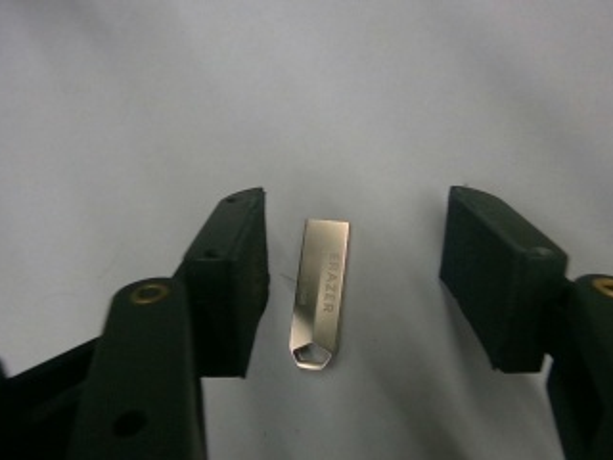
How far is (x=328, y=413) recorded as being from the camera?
10.4 centimetres

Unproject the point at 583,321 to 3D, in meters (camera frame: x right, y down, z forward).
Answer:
(0.042, 0.014, 0.061)

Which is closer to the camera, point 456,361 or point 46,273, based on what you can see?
point 456,361

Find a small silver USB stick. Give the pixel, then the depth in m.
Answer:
(320, 292), 0.110 m

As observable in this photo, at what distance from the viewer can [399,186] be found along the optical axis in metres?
0.11

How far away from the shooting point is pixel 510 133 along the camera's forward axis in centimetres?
11.0

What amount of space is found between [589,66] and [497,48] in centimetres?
2.5

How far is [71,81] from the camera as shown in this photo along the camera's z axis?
14.7cm

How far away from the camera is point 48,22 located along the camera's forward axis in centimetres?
15.6

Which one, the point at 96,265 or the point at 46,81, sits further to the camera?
the point at 46,81

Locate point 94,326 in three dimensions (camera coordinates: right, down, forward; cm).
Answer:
(-6.1, 2.8, 12.4)

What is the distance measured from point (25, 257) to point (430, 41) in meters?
0.14

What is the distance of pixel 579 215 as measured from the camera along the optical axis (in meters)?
0.10

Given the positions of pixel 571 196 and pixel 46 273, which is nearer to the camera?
pixel 571 196

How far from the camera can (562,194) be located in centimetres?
10.3

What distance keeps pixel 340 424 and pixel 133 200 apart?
0.09 m

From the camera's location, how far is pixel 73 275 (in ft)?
0.42

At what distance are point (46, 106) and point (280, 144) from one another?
0.09 meters
